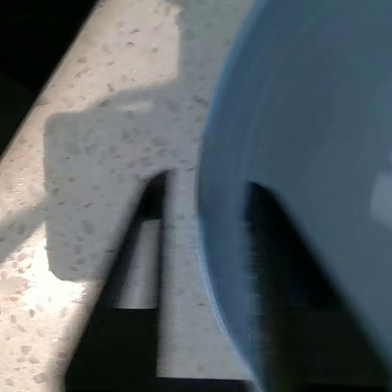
### Where along the depth axis is the surface at (x=45, y=128), counting from the camera? (Unit: cm)
~12.1 cm

### the camera and the surface at (x=150, y=22) less than 9 cm apart?
no

### Is the surface at (x=8, y=278) nearer to the point the photo was taken from than the surface at (x=383, y=27)?
yes

### Next, the distance between the surface at (x=58, y=255) and the surface at (x=8, y=278). (Unit: cm)
~1.8 cm

### Depth reading at the surface at (x=197, y=70)? (Unit: cm)
~12.7 cm

### Any idea how far the surface at (x=45, y=128) is from the surface at (x=45, y=197)? (Unit: cm)
~2.1 cm

